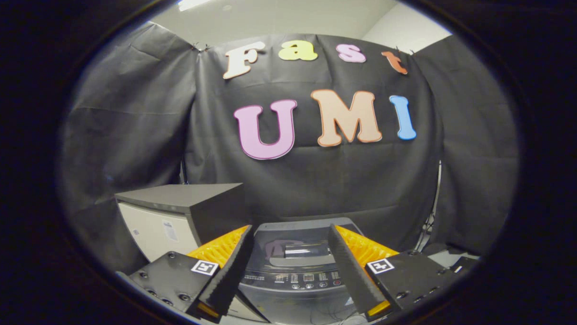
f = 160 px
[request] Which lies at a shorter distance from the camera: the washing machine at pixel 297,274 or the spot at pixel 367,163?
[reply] That's the washing machine at pixel 297,274.
